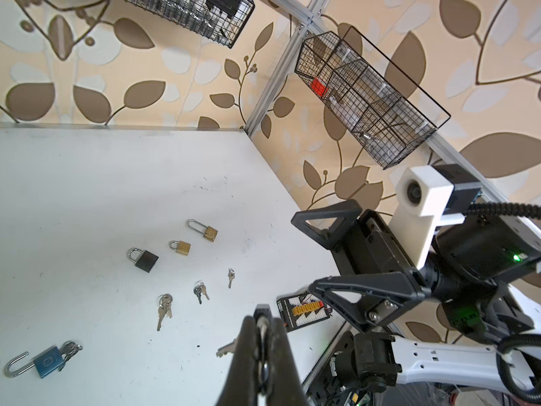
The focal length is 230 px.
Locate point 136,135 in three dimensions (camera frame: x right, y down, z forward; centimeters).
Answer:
(-36.6, -17.1, 60.4)

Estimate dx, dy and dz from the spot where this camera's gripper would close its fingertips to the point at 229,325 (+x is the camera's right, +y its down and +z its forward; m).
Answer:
(-0.080, 0.177, 0.355)

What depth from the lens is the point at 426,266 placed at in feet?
0.784

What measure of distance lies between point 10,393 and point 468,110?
92.2 centimetres

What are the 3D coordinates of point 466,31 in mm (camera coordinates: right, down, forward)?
(437, -358, 515)

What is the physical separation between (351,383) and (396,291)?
38.2 centimetres

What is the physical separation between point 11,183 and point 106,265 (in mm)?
217

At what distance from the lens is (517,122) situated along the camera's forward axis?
492 millimetres

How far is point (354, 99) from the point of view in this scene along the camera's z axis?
2.044 ft

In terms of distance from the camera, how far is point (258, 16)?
624mm

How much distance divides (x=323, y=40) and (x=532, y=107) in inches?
20.27

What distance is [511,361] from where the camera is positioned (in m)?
0.357

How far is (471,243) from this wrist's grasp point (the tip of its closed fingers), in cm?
24.1

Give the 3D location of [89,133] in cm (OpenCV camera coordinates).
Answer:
(-43.5, -15.6, 52.9)

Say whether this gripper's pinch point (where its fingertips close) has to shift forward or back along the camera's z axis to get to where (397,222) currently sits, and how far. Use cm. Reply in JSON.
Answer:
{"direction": "forward", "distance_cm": 14.0}

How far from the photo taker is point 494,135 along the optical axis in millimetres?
517

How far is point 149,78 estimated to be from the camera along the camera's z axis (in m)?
0.572

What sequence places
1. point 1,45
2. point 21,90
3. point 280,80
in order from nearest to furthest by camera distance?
1. point 1,45
2. point 21,90
3. point 280,80

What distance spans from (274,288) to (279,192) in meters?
0.334

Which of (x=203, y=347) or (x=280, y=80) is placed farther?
(x=280, y=80)

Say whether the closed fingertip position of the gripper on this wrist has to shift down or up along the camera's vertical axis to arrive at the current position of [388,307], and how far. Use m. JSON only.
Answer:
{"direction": "down", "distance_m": 0.034}

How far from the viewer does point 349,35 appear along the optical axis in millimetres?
655

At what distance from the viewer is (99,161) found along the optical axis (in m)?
0.503

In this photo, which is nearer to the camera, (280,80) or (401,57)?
(401,57)

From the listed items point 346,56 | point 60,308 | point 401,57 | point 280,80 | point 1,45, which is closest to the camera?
point 60,308

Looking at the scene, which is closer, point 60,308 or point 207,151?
point 60,308

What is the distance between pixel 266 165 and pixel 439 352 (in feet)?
2.176
